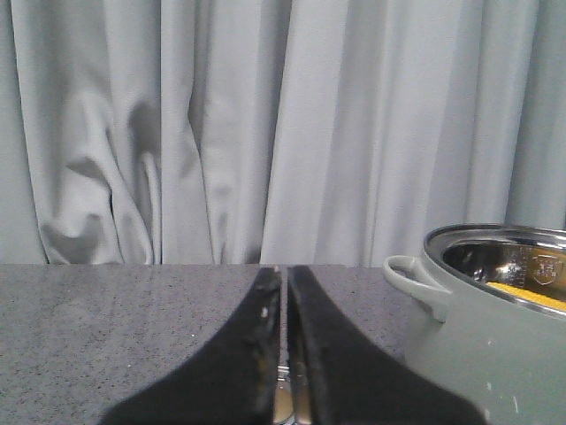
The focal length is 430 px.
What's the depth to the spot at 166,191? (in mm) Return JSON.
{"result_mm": 638}
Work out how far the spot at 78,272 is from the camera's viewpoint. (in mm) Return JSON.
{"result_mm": 629}
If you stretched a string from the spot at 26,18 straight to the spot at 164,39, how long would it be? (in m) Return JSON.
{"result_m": 0.167}
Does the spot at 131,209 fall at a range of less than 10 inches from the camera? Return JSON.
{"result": false}
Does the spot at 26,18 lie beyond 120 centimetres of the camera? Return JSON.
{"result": false}
